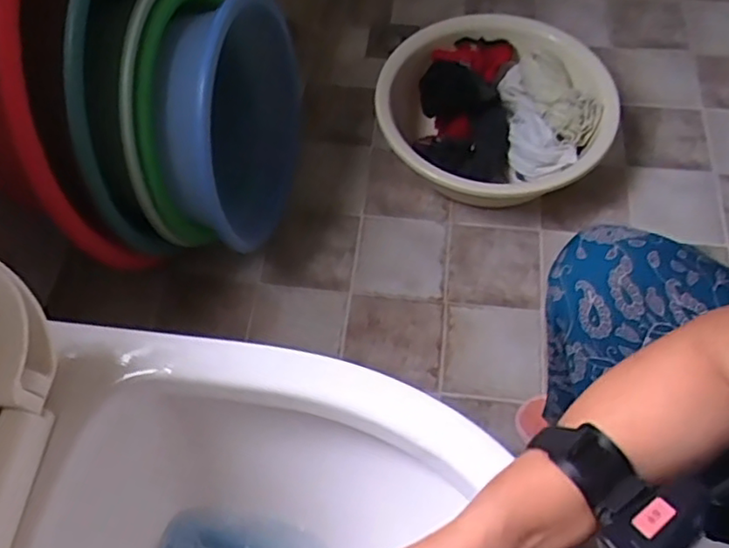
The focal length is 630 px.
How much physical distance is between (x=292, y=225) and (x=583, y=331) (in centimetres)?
61.9

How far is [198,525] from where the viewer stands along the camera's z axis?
0.631 meters

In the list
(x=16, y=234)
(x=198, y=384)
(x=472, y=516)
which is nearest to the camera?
(x=472, y=516)

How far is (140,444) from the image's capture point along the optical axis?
606 millimetres

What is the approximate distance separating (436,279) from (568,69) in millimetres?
424

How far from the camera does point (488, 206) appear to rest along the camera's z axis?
41.49 inches

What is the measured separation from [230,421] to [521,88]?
0.770m

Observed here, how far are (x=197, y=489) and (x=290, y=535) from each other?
0.339 ft

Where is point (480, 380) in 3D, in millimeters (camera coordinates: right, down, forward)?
(172, 158, 936)

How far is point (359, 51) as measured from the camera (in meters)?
1.256

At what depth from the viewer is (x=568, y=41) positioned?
43.51 inches

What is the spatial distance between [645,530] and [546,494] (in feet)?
0.184

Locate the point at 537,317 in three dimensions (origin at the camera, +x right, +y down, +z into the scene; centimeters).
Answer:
(26.7, 6.7, 97.2)

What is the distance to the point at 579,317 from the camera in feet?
1.708

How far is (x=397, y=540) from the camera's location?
62.9cm

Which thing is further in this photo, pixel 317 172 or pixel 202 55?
pixel 317 172

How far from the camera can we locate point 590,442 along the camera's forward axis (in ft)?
1.239

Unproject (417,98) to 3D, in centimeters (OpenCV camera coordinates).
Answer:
(9.0, -29.7, 106.5)

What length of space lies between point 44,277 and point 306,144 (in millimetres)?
481

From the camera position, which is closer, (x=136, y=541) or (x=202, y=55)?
(x=136, y=541)

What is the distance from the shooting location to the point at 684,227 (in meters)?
1.056

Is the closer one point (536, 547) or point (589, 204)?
point (536, 547)

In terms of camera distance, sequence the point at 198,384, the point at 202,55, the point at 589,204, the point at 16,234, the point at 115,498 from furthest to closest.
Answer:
the point at 589,204
the point at 16,234
the point at 202,55
the point at 115,498
the point at 198,384
